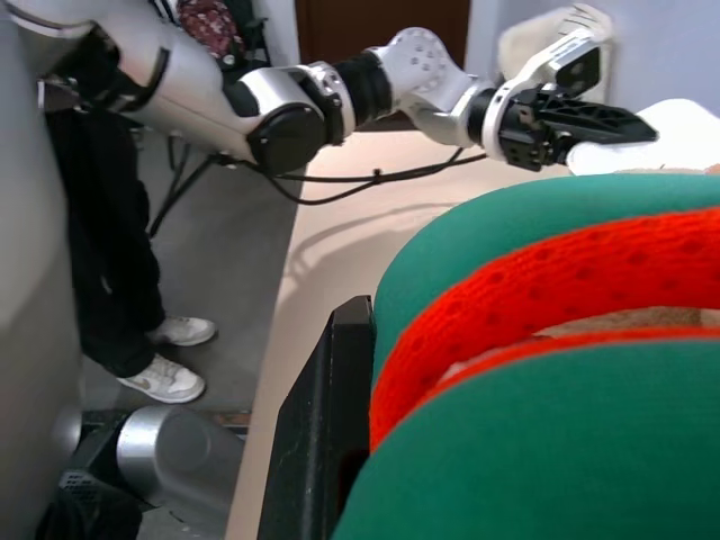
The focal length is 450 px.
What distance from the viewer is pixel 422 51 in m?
0.34

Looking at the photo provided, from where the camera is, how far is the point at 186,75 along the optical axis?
266mm

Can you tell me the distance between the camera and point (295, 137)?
310 mm

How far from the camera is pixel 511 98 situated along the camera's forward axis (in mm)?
313

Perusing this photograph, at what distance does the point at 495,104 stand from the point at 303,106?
13.9 centimetres

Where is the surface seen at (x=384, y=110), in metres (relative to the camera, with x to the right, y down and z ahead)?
(0.024, -0.125, 0.349)

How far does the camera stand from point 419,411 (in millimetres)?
53

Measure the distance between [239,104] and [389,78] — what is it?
0.12m

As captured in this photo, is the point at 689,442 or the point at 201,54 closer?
the point at 689,442

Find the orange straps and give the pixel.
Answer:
(561,305)

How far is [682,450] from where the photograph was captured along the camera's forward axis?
0.136 ft

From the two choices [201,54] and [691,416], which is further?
[201,54]

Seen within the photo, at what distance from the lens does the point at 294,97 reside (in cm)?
30.2

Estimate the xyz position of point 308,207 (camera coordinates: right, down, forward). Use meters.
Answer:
(-0.042, -0.057, 0.412)

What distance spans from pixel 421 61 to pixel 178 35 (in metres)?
0.18

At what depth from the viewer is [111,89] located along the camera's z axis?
0.822ft
